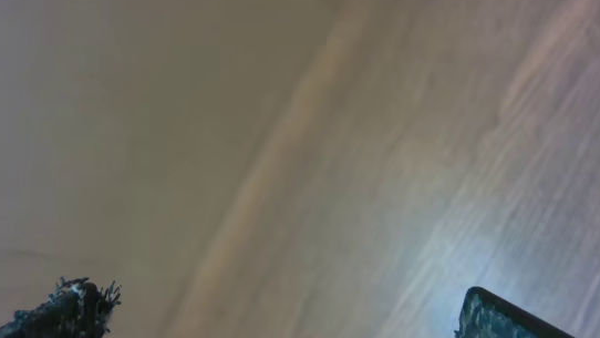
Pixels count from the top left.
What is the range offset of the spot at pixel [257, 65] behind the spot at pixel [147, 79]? 4.7 inches
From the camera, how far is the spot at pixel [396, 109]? 22.9 inches
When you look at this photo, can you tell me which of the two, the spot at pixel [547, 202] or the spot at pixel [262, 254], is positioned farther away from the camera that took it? the spot at pixel [262, 254]
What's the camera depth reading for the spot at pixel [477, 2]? 21.9 inches
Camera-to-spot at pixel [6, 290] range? 19.8 inches
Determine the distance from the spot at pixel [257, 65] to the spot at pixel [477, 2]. 14.5 inches
